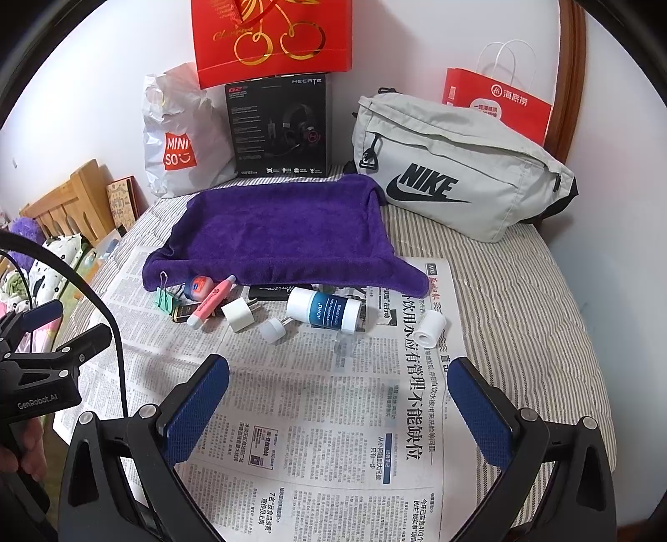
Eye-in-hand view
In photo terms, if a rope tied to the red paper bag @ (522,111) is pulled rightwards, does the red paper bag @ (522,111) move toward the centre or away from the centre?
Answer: away from the centre
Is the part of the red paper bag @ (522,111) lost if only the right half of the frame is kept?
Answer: no
